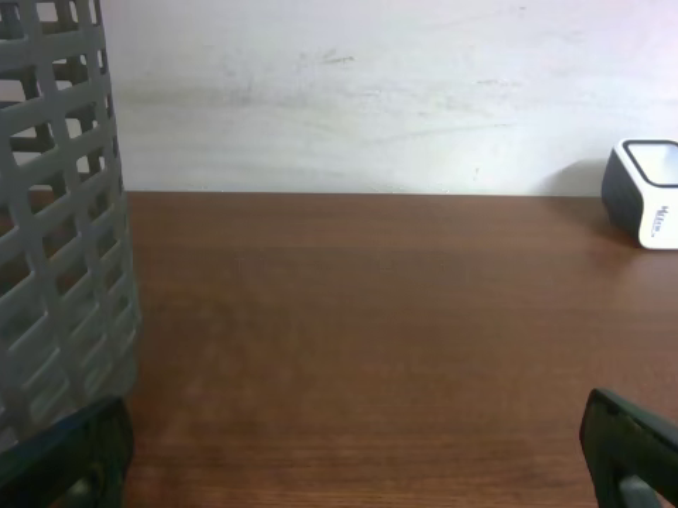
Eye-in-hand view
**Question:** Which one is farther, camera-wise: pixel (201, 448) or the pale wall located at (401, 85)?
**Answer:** pale wall located at (401, 85)

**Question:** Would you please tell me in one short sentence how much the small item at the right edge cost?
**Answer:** I'm sorry, but its price can't be told from the photo.

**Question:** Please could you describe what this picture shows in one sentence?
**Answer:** A brown wood-grain surface stands against a pale, scuffed wall, with a grey lattice container on the left, a small white and dark grey object on the right, and dark gripper fingers at the lower corners.

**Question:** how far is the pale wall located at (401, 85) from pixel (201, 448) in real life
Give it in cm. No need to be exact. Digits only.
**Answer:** 46

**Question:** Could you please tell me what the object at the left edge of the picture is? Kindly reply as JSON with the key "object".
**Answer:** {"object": "a grey plastic lattice container, like a basket"}

